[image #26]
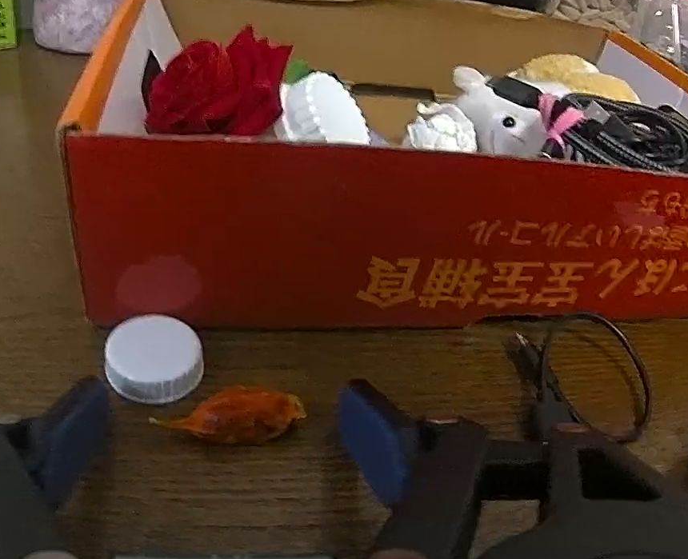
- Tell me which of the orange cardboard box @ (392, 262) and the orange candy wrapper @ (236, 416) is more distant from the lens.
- the orange cardboard box
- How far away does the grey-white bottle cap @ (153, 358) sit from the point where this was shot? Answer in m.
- approx. 0.165 m
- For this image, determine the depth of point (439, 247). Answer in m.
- approx. 0.180 m
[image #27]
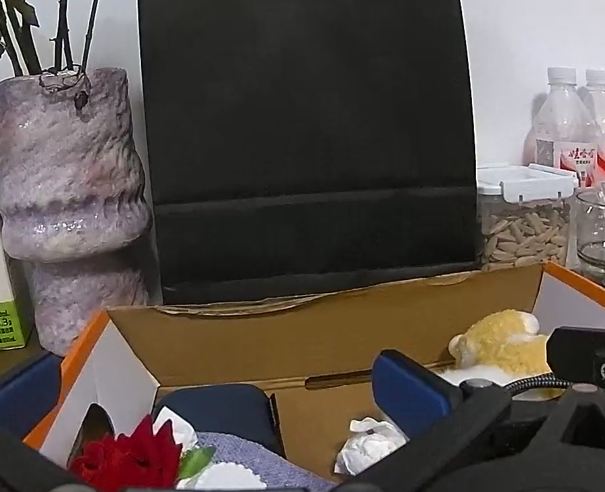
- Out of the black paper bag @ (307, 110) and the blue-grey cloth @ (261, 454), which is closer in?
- the blue-grey cloth
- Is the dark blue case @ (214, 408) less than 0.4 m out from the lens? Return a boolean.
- true
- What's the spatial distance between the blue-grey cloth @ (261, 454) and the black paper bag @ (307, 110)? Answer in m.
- approx. 0.243 m
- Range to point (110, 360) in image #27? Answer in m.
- approx. 0.273 m
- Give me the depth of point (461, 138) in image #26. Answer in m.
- approx. 0.277 m
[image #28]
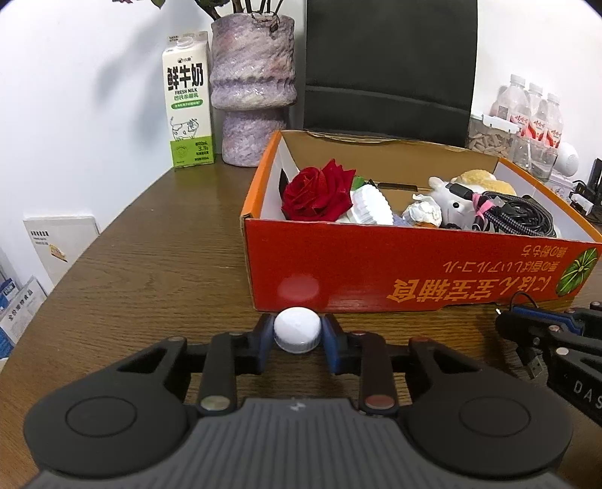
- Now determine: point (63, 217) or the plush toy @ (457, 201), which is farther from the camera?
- point (63, 217)
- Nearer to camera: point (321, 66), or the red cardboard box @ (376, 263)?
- the red cardboard box @ (376, 263)
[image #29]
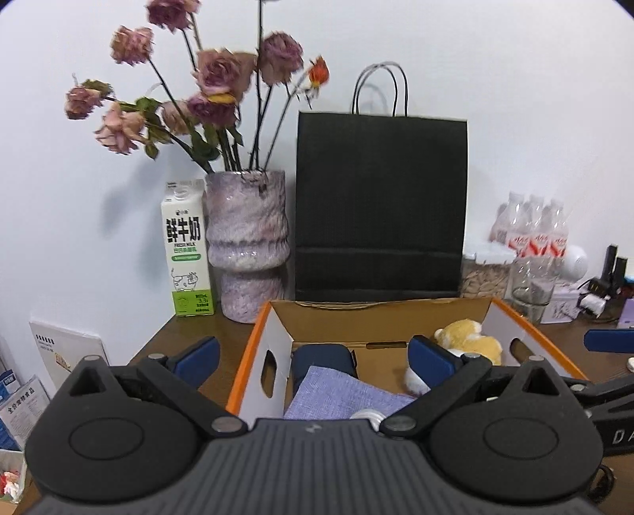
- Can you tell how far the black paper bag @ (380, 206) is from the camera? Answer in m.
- approx. 0.408 m
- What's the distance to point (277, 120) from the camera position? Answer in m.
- approx. 0.473 m
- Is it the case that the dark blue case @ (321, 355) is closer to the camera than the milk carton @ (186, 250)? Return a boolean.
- true
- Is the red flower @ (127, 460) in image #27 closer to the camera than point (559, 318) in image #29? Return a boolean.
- true
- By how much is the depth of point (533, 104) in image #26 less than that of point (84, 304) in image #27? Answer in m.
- 0.120 m
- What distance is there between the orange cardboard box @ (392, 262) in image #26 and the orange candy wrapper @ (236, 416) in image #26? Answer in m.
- approx. 0.065 m
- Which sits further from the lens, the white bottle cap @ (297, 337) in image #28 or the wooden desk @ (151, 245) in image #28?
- the wooden desk
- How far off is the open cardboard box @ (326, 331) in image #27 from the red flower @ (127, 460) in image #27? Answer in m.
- approx. 0.189 m
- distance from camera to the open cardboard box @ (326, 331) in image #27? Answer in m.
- approx. 0.328 m
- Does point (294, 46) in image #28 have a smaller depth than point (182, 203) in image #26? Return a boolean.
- false
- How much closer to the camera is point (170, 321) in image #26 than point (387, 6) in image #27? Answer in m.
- 0.158 m
